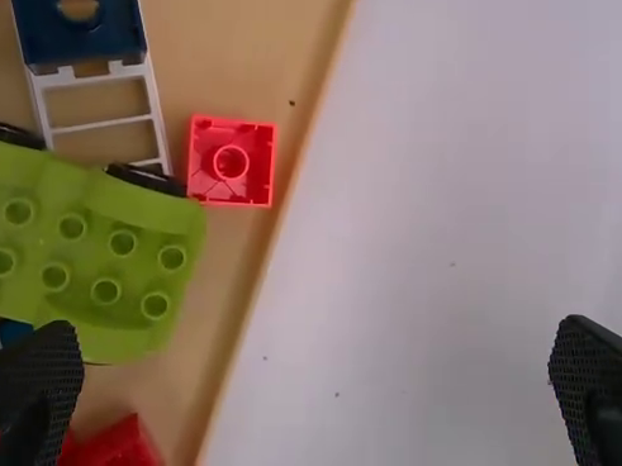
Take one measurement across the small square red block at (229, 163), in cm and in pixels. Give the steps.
Real size ≈ 3.2 cm
Edges: (228, 205), (232, 119)
Size in the image = sqrt((232 - 228)^2 + (205 - 119)^2) = 86 px
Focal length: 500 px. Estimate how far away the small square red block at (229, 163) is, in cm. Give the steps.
Distance from the camera = focal length * real size / size in the image = 500 * 3.2 / 86 = 18.6 cm
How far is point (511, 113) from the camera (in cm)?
26.3
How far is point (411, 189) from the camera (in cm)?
24.0
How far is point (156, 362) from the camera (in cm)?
19.3
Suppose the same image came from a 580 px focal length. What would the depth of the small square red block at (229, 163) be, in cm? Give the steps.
Distance from the camera = focal length * real size / size in the image = 580 * 3.2 / 86 = 21.6 cm
